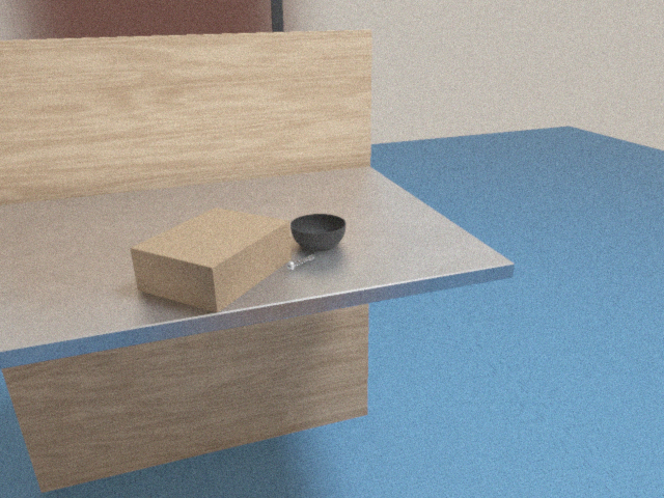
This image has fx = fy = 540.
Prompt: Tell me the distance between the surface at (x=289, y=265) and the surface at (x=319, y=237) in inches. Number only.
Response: 3.3

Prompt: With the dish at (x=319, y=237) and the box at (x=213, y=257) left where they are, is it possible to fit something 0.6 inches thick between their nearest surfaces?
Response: Yes

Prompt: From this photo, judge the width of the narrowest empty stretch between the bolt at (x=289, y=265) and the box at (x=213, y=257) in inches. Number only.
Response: 0.5

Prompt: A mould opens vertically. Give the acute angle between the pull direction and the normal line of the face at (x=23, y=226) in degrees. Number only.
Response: 0

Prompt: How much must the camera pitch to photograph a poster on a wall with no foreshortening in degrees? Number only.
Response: 24

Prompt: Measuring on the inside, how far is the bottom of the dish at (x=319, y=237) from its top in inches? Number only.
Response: 1.5

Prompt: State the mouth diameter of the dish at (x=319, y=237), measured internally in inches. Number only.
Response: 4.0

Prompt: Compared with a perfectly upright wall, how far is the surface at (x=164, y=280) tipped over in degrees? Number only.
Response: 0

